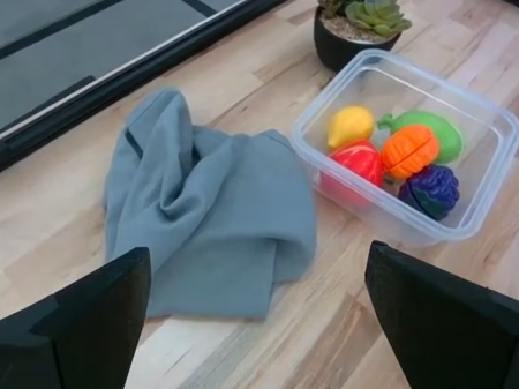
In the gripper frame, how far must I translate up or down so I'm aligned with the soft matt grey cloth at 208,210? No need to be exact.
Move the gripper 0.06 m down.
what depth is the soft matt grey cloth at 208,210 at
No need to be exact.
Looks like 0.29 m.
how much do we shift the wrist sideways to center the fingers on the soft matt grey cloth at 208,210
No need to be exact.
It comes to 0.02 m to the left.
